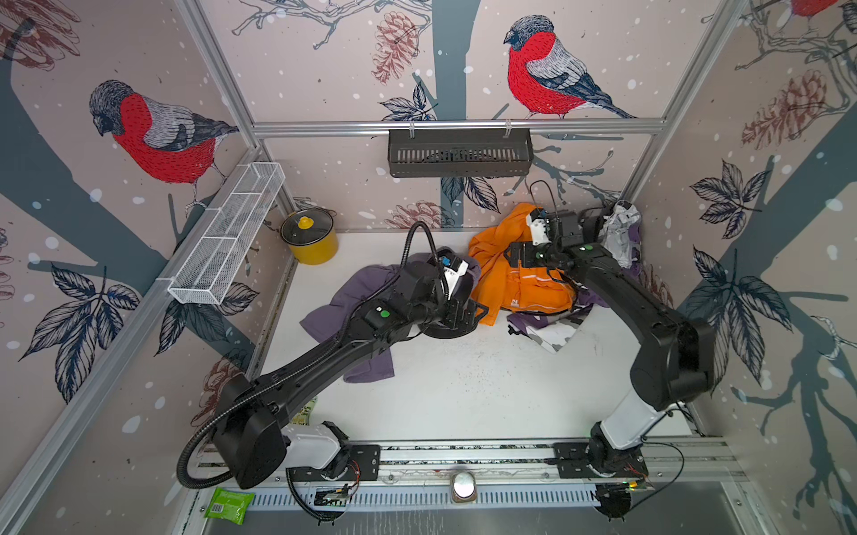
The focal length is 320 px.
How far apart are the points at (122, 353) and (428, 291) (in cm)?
52.3
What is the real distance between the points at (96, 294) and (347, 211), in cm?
75.8
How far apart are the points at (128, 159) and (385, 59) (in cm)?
60.1
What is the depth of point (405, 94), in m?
0.91
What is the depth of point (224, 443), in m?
0.43
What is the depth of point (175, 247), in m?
0.70
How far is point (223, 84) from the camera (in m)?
0.83
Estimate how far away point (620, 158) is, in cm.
104.6
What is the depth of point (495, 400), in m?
0.84
